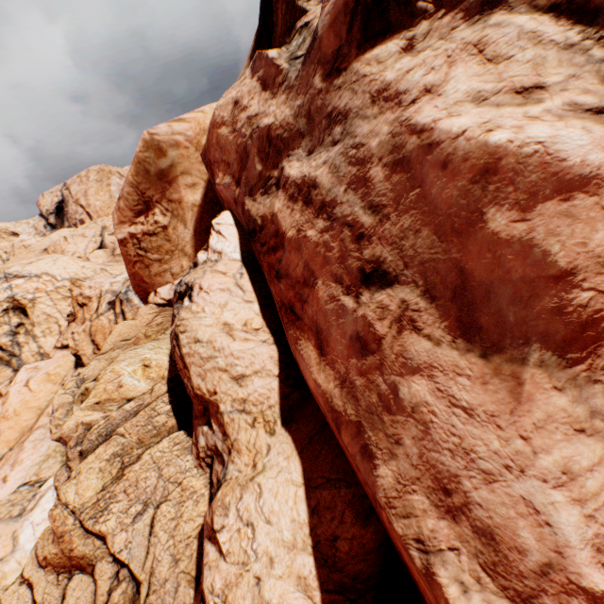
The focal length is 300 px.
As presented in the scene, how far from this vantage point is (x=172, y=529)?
3.34 m

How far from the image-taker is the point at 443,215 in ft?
5.33

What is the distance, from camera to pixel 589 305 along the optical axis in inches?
45.9

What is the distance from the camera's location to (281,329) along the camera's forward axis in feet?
11.0

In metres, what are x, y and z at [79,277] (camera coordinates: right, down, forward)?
(-26.10, -2.83, 35.47)

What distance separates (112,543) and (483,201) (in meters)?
5.01

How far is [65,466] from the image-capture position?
14.1ft

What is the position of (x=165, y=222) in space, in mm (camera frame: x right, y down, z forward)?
(-2602, -1521, 5762)

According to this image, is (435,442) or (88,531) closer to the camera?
(435,442)

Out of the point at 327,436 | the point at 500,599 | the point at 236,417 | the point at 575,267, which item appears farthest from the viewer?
the point at 236,417

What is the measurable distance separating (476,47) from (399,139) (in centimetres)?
58

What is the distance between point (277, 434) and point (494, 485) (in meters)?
2.07

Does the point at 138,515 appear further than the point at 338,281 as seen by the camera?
Yes

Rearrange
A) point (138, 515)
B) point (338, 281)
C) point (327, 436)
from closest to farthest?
1. point (338, 281)
2. point (327, 436)
3. point (138, 515)

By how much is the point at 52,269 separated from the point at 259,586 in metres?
43.3

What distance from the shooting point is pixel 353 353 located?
7.01ft

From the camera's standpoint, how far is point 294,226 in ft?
8.92

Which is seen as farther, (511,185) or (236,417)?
(236,417)

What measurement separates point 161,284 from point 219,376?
366 cm

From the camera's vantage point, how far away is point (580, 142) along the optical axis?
1207 mm

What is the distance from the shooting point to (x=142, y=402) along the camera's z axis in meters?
4.27

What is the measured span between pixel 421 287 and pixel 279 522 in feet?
7.49

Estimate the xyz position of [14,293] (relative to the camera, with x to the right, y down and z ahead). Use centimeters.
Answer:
(-3072, -86, 3228)
